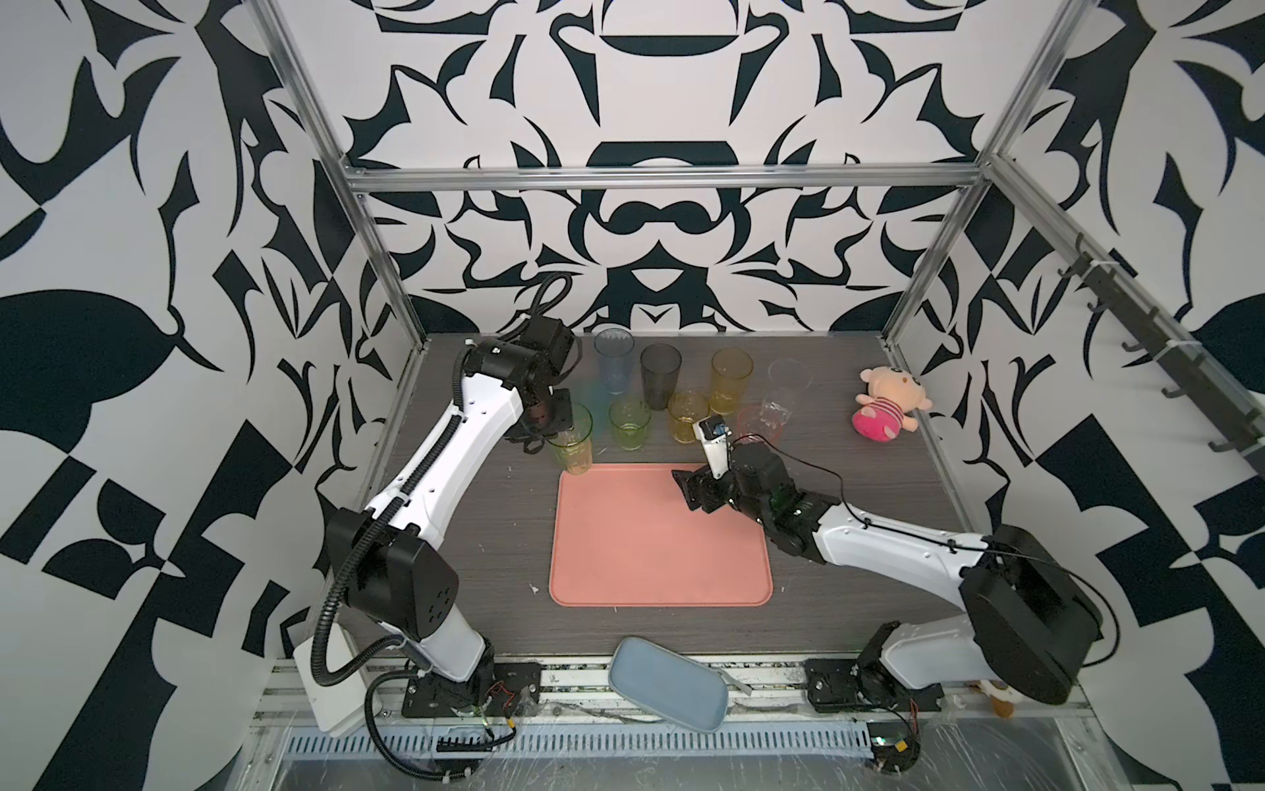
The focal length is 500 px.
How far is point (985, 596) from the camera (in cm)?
43.4
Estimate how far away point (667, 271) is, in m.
1.157
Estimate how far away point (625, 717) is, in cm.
73.6
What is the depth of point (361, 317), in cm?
104.7
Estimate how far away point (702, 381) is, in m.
1.043
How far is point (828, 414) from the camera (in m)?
1.065
